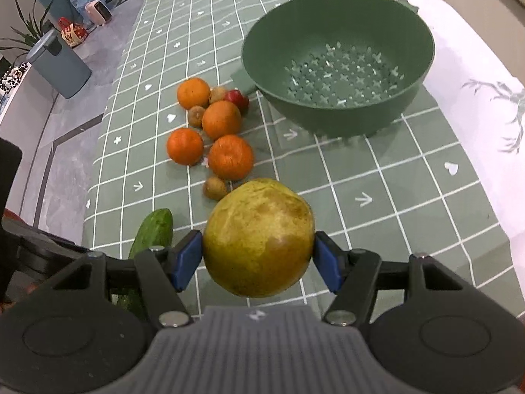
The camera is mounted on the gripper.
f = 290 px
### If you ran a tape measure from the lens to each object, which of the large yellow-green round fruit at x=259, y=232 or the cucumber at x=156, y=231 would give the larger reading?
the cucumber

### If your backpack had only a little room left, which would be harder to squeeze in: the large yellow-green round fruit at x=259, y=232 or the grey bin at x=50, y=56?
the grey bin

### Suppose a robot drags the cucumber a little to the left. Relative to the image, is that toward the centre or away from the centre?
away from the centre

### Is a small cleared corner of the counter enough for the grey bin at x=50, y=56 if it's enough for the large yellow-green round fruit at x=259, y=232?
no

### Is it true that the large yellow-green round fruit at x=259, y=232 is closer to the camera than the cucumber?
yes

